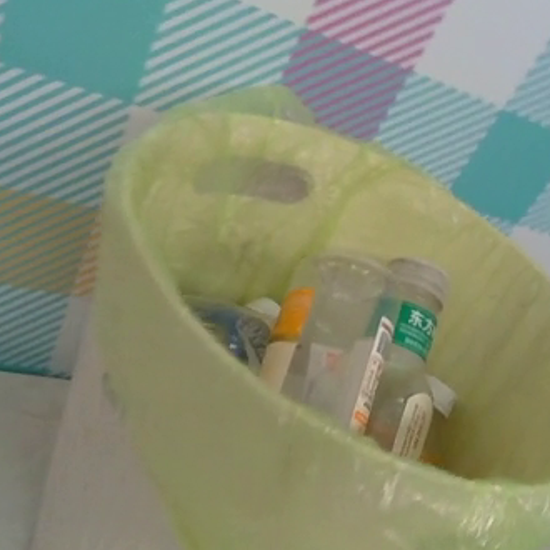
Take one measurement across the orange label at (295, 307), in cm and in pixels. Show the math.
Physical span: about 2.5 cm
Edge pixels: (285, 337), (302, 289)
Apparent span = sqrt((302 - 285)^2 + (337 - 289)^2) = 51 px
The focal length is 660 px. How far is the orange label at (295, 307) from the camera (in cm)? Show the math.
Distance from the camera = focal length * physical span / apparent span = 660 * 2.5 / 51 = 32.4 cm
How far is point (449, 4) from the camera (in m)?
0.435
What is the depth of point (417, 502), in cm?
20.9
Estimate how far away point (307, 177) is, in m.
0.420
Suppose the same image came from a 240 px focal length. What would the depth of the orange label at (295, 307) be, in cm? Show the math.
Distance from the camera = focal length * physical span / apparent span = 240 * 2.5 / 51 = 11.8 cm
